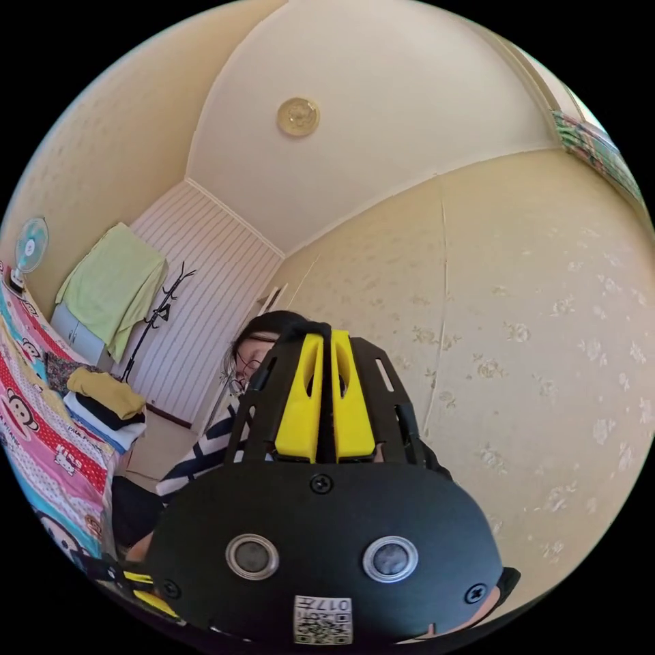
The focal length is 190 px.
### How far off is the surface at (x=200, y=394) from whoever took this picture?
I'd say 2.4 m.

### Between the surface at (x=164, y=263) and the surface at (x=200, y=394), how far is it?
Looks like 1.9 m.

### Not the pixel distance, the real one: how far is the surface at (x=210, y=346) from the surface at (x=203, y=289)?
0.8 m or so.

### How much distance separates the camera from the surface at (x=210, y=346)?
It's roughly 2.5 m from the lens.

